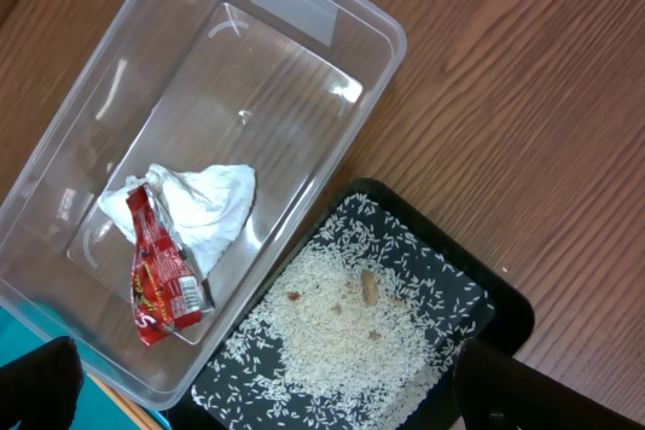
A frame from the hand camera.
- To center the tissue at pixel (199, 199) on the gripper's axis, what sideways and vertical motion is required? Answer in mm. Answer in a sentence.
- The gripper should go 59mm left and 59mm down.
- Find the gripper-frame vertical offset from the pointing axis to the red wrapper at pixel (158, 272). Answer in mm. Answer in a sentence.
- Move 114mm down.
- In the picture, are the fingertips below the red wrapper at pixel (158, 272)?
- Yes.
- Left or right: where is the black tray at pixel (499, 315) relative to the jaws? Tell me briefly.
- Right.
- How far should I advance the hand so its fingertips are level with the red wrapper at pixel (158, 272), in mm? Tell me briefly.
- Around 215mm to go.
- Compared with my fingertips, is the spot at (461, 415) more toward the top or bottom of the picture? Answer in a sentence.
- The spot at (461, 415) is nearer the bottom of the picture than the fingertips.
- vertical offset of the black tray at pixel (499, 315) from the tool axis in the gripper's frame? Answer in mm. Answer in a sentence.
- Move the gripper 148mm down.
